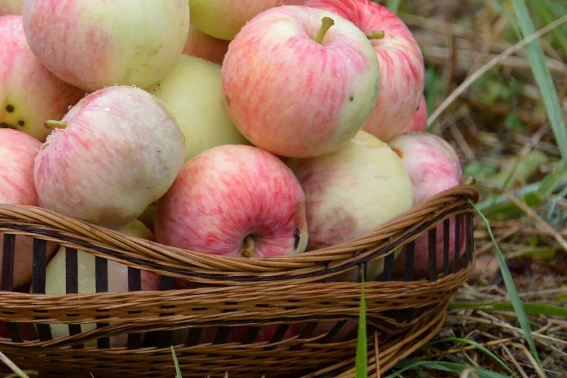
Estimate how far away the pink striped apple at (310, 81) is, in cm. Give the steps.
Edges: (221, 81), (380, 81)
Real size ≈ 6.5 cm
Size in pixels = 380 − 221 = 159 px
Focal length ≈ 3140 px
Distance from the camera = focal length × real size / size in pixels = 3140 × 6.5 / 159 = 128.4 cm
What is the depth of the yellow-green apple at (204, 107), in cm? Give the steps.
Edges: (181, 54), (215, 147)
Real size ≈ 4.1 cm
Size in pixels = √((215 − 181)² + (147 − 54)²) = 99 px
Distance from the camera = focal length × real size / size in pixels = 3140 × 4.1 / 99 = 130.0 cm
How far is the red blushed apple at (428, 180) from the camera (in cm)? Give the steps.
Edges: (413, 131), (442, 270)
Real size ≈ 6.0 cm
Size in pixels = √((442 − 413)² + (270 − 131)²) = 142 px
Distance from the camera = focal length × real size / size in pixels = 3140 × 6.0 / 142 = 132.7 cm
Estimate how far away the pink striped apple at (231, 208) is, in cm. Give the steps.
Edges: (157, 204), (306, 205)
Real size ≈ 6.1 cm
Size in pixels = √((306 − 157)² + (205 − 204)²) = 149 px
Distance from the camera = focal length × real size / size in pixels = 3140 × 6.1 / 149 = 128.6 cm
